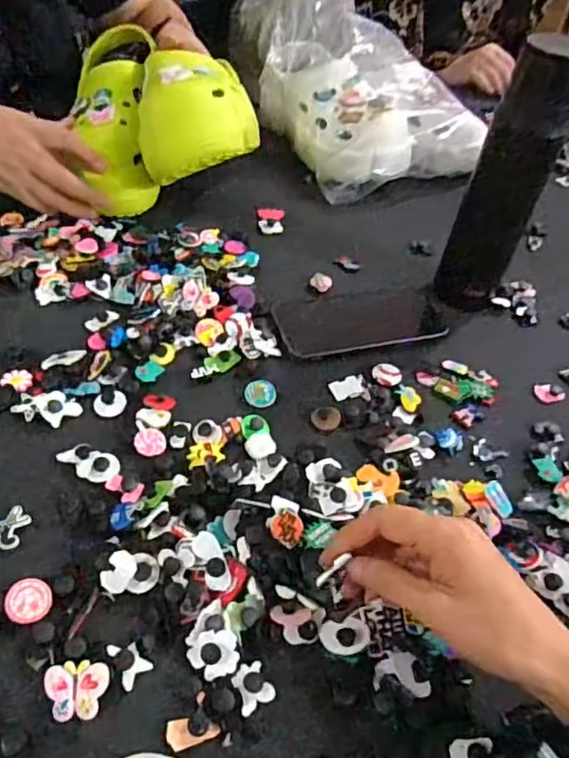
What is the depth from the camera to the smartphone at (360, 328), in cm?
58.0
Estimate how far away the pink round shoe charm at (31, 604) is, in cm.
36.4
